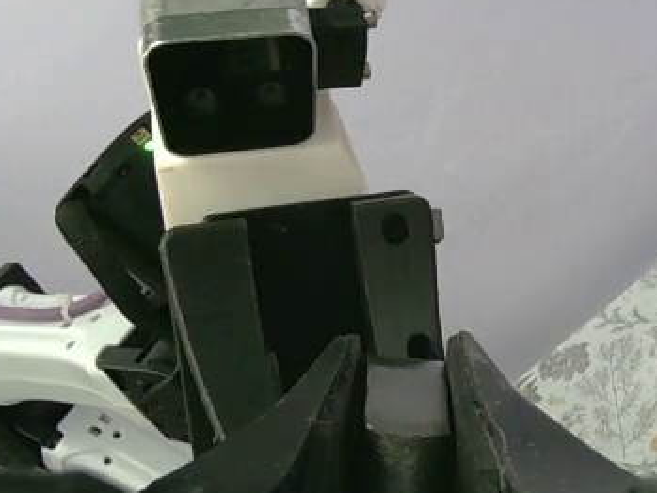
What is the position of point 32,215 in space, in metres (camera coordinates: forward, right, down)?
(0.760, -0.290, -0.030)

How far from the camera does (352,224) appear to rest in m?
0.194

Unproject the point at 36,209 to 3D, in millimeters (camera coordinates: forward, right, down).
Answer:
(760, -286, -36)

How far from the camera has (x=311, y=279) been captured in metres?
0.201

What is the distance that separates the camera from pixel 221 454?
8.7cm

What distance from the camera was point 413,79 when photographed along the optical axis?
74.0 cm

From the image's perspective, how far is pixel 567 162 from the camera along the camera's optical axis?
77.4 centimetres

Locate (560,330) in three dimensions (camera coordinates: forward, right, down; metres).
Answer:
(0.822, 0.266, 0.096)

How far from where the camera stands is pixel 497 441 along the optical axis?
88mm

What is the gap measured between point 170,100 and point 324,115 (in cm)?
4.5

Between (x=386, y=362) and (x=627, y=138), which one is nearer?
(x=386, y=362)

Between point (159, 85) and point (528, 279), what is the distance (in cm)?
67.5

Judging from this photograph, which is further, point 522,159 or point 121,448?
point 522,159

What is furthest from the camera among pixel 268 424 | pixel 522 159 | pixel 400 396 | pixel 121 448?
pixel 522 159

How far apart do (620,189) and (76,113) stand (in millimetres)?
568

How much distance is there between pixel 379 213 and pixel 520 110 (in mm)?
609

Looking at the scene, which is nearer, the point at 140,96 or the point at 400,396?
the point at 400,396

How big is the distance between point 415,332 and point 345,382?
0.071 meters

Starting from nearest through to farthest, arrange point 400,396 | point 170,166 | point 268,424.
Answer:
point 268,424, point 400,396, point 170,166

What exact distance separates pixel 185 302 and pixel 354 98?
58.5 centimetres

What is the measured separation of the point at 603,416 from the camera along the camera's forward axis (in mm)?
626

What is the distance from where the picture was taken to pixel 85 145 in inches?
29.38

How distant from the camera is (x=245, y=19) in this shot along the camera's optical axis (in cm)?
18.4
